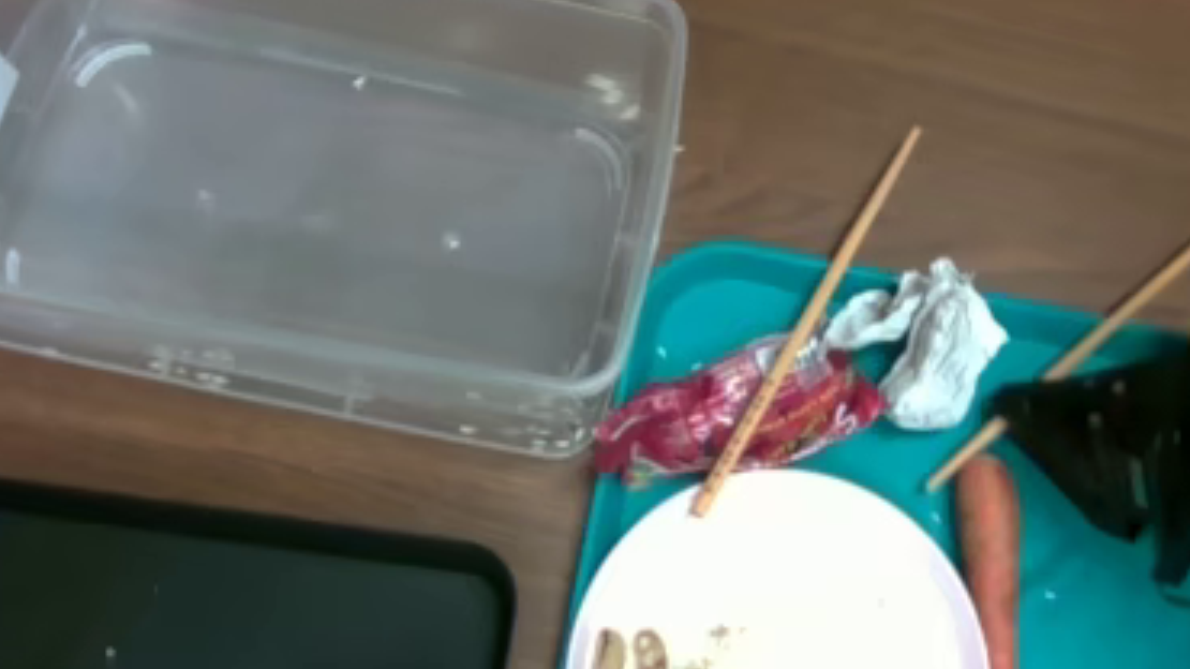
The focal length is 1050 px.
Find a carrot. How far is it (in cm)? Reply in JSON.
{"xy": [985, 506], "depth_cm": 48.1}
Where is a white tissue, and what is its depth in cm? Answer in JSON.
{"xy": [934, 313], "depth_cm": 47.4}
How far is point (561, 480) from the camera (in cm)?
48.7
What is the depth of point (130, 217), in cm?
49.5
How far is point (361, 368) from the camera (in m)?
0.409
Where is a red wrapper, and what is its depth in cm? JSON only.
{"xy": [664, 435], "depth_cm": 47.2}
